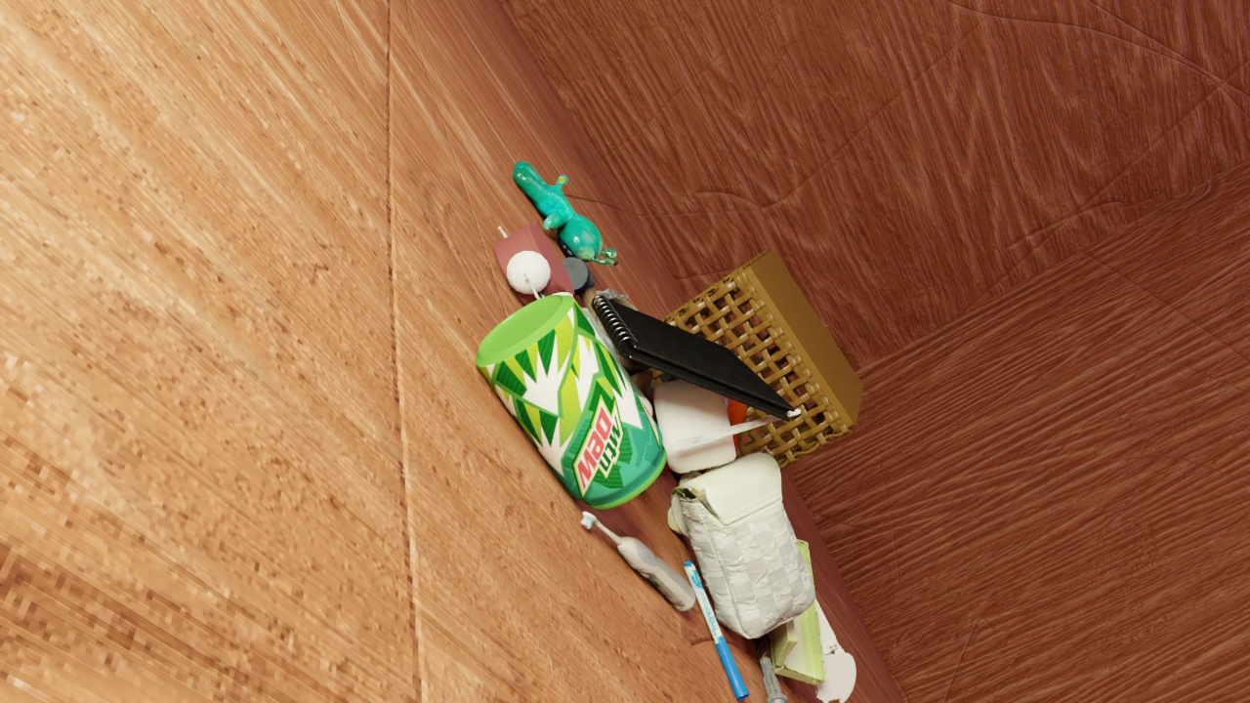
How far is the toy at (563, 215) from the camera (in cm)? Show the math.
Opposite edges: (515, 163), (616, 263)
Physical span parallel to the image plane ≈ 19.6 cm
Span in pixels = √((616 - 515)² + (263 - 163)²) = 142 px
Focal length ≈ 900 px
Depth = focal length · physical span / span in pixels = 900 · 19.6 / 142 = 124.2 cm
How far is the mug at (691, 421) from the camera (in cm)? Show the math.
Opposite edges: (681, 380), (699, 471)
Physical span parallel to the image plane ≈ 9.5 cm
Span in pixels = √((699 - 681)² + (471 - 380)²) = 93 px
Depth = focal length · physical span / span in pixels = 900 · 9.5 / 93 = 91.9 cm
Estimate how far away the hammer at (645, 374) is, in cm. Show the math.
Opposite edges: (602, 290), (690, 471)
Physical span parallel to the image plane ≈ 29.1 cm
Span in pixels = √((690 - 602)² + (471 - 290)²) = 201 px
Depth = focal length · physical span / span in pixels = 900 · 29.1 / 201 = 130.3 cm
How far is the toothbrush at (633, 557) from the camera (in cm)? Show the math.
Opposite edges: (585, 511), (693, 607)
Physical span parallel to the image plane ≈ 11.5 cm
Span in pixels = √((693 - 585)² + (607 - 511)²) = 144 px
Depth = focal length · physical span / span in pixels = 900 · 11.5 / 144 = 71.9 cm
